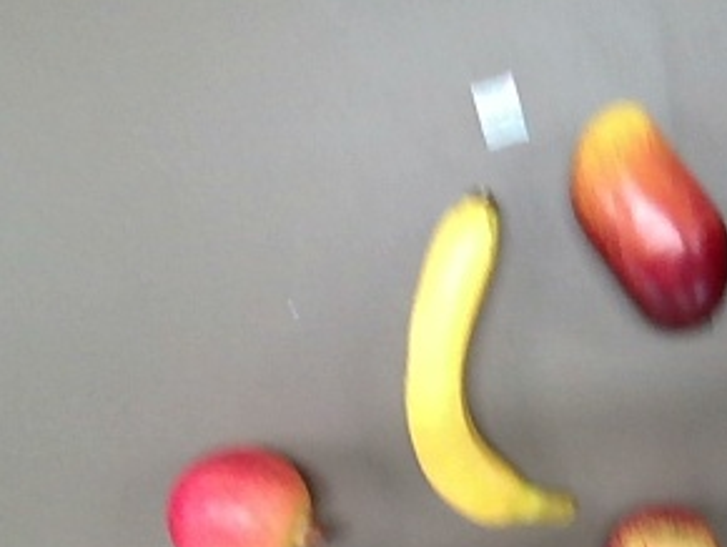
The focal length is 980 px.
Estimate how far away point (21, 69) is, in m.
0.540
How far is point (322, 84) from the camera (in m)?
0.534
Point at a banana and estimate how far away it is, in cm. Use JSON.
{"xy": [452, 380], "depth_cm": 53.1}
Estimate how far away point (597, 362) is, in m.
0.557
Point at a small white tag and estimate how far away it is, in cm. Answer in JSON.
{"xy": [502, 114], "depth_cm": 53.2}
